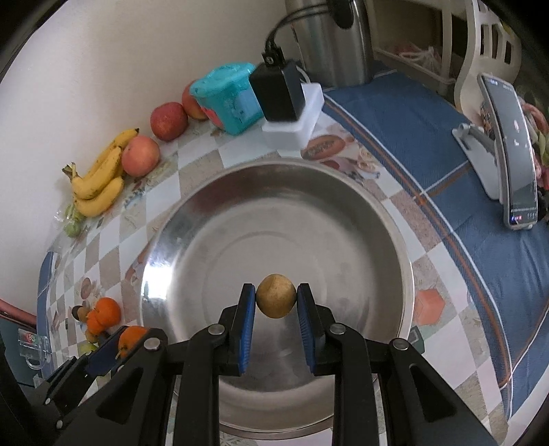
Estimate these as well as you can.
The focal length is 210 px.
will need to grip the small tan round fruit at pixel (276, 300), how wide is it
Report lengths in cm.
2.5 cm.
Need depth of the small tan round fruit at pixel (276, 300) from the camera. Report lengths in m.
0.118 m.
